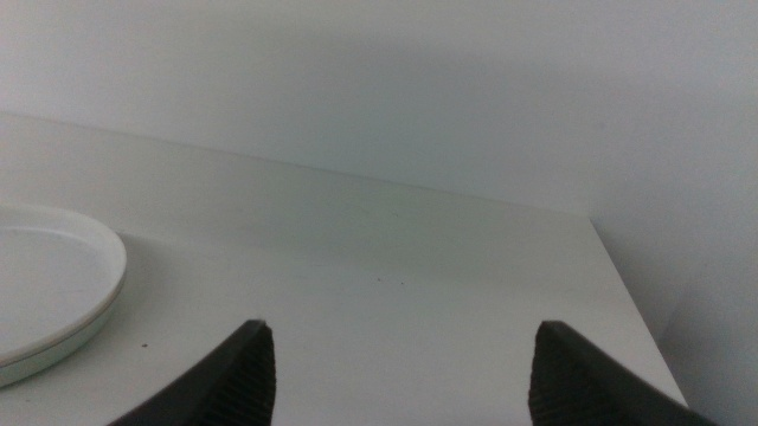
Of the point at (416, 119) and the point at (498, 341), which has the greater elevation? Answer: point at (416, 119)
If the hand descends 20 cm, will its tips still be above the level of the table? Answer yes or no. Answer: No.
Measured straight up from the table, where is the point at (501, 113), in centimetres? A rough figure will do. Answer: 11
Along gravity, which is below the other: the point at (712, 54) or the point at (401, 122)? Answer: point at (401, 122)
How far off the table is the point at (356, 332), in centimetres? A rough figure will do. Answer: 0
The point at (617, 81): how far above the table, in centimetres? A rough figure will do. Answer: 16
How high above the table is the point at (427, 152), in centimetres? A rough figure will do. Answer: 5
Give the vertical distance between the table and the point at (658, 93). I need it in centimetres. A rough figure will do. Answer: 16
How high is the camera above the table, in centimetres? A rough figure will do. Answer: 25
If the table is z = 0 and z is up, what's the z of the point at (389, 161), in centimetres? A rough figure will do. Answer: 3
